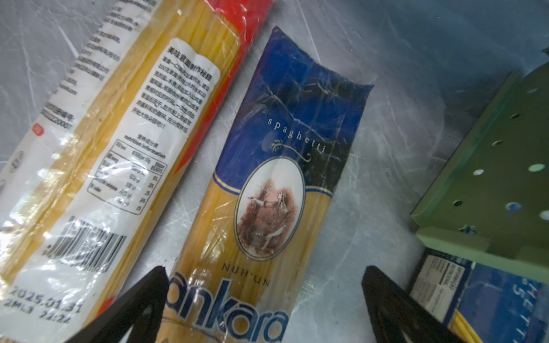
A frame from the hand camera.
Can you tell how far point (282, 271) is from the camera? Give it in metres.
About 0.109 m.
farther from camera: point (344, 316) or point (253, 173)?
Point (344, 316) sits farther back.
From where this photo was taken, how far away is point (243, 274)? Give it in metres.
0.105 m from the camera.
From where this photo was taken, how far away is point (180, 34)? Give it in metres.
Roughly 0.113 m.
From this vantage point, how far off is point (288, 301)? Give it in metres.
0.112 m from the camera.
